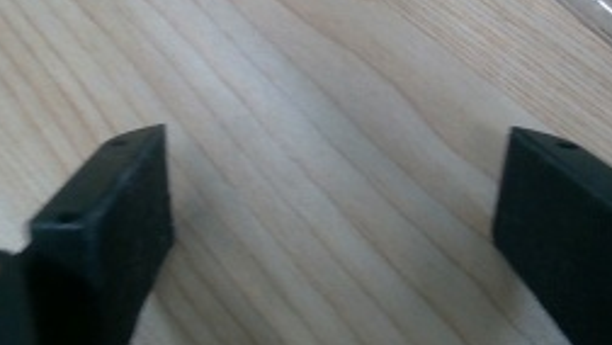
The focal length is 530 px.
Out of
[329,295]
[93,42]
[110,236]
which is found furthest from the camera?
[93,42]

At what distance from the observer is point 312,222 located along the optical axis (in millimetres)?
107

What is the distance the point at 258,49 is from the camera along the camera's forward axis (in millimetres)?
124

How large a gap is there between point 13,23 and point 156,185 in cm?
7.6

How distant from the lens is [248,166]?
11.2 cm

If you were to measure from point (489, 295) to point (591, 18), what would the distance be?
0.076 m

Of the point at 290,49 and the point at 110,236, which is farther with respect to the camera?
the point at 290,49

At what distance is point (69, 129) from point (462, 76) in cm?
9.0

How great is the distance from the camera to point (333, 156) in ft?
0.372

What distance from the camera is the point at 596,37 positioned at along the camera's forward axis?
0.423ft

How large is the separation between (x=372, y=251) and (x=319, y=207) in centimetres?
1.4

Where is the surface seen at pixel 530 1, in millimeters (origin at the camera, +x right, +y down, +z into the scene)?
(56, -43, 133)

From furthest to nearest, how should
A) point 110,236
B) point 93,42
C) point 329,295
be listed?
point 93,42 → point 329,295 → point 110,236

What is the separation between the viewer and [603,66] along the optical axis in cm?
12.6

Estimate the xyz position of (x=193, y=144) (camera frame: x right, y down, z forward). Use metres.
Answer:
(-0.025, -0.006, 0.113)

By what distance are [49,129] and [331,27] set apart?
0.227 ft

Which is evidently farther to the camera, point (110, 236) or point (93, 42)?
point (93, 42)

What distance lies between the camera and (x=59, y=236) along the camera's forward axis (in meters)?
0.062

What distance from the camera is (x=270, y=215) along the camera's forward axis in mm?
107

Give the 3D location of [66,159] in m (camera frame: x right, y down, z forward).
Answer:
(-0.051, -0.003, 0.111)

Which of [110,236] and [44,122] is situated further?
[44,122]

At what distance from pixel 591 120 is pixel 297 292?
0.248 ft

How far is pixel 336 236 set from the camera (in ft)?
0.348
